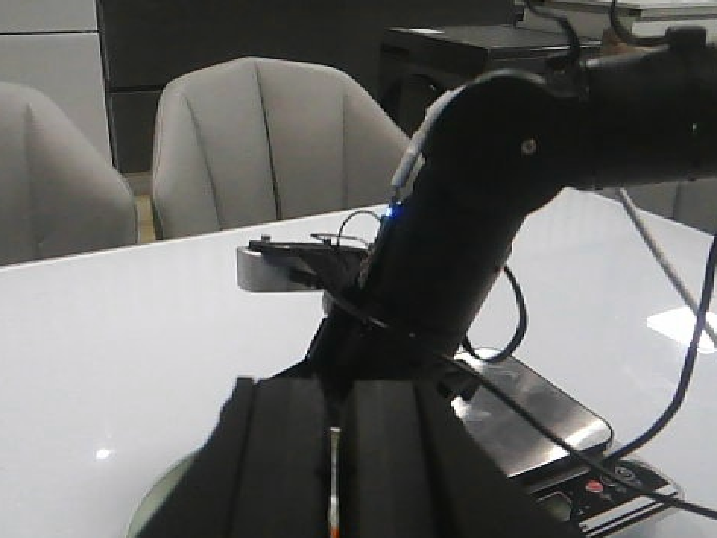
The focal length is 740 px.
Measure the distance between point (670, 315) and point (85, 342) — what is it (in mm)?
582

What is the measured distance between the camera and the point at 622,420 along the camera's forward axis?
606 mm

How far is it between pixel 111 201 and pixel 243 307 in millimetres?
398

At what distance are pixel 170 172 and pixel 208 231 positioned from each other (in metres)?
0.122

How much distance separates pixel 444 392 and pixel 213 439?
29.7cm

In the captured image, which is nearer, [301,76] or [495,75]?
[495,75]

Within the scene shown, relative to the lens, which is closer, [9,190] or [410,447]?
[410,447]

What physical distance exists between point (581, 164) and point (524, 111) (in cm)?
3.5

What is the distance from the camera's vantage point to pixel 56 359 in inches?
26.12

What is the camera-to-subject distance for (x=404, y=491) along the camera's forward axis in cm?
9.3

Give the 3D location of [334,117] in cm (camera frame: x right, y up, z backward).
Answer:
(-4.1, 26.4, -129.6)

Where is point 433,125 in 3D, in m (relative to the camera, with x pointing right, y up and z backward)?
(0.033, 0.062, -0.323)

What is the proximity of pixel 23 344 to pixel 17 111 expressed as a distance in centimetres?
51.3

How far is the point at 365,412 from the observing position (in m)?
0.110

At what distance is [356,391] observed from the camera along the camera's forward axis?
0.117 m

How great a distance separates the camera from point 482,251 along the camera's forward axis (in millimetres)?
336

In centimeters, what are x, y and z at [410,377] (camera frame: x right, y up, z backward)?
(2.5, -5.1, -35.5)

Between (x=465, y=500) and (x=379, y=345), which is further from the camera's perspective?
(x=379, y=345)

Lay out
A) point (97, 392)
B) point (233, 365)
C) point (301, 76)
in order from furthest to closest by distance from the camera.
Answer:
point (301, 76)
point (233, 365)
point (97, 392)

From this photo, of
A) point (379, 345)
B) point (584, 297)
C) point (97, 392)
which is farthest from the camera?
point (584, 297)

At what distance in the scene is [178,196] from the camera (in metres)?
1.124

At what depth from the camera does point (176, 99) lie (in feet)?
3.901

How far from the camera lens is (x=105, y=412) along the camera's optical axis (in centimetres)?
59.1
